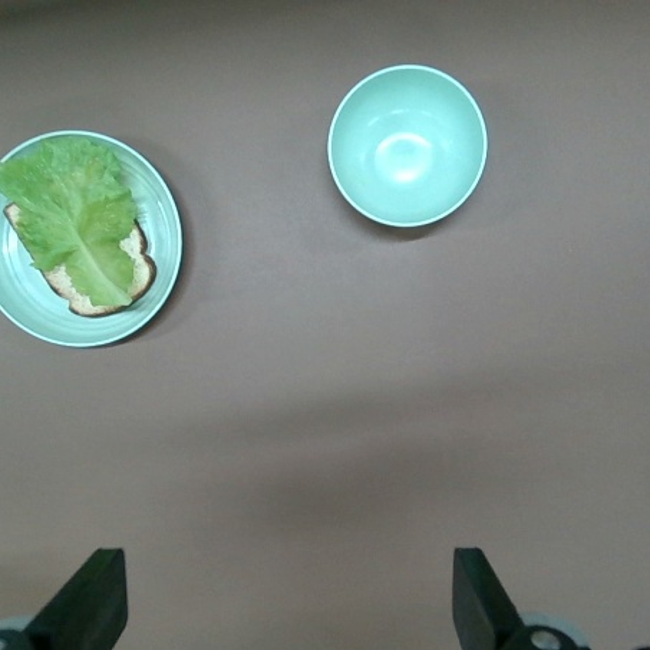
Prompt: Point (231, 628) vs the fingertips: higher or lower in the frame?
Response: lower

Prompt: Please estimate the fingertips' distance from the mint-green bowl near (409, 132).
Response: around 17.2 in

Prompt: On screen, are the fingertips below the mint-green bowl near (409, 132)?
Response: yes

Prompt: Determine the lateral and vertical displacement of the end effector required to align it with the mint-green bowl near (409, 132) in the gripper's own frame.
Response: 3.4 in right, 9.0 in up

